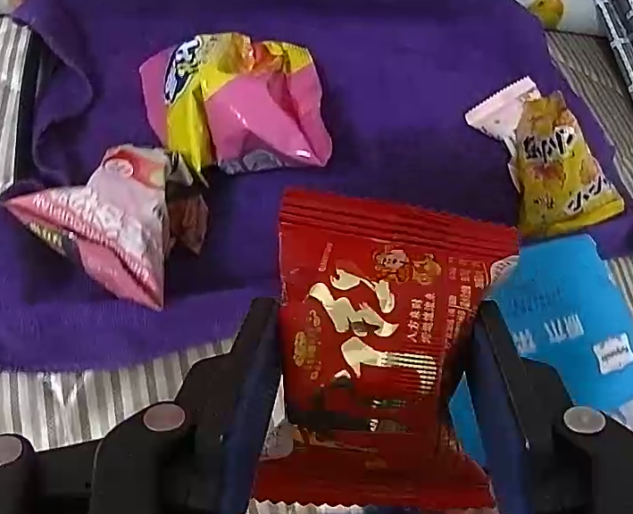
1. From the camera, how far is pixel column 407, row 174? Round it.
31 centimeters.
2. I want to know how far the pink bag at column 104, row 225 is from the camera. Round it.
19 centimeters.
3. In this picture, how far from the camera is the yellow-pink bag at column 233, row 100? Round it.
23 centimeters.
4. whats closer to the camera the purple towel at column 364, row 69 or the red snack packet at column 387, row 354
The red snack packet.
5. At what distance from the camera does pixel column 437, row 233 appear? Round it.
11 centimeters.
